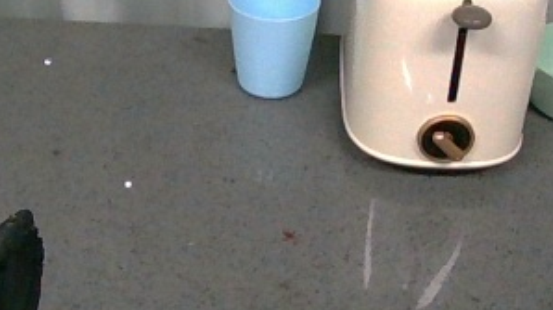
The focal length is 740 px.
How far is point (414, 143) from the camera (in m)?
0.537
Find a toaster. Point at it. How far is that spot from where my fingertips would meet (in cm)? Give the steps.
Where the fingertips would meet: at (342, 239), depth ≈ 10.2 cm
Toaster: at (440, 39), depth ≈ 49.1 cm
Ahead = object depth − fingertip depth = 49.1 − 10.2 = 38.9 cm
Right of the fingertips ≈ 9.9 cm
Down from the fingertips ≈ -5.0 cm
Straight-line distance = √(ahead² + right² + down²) = √(38.9² + 9.9² + (-5.0)²) = 40.5 cm
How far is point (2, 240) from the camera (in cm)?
9.0
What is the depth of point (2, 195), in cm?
52.6
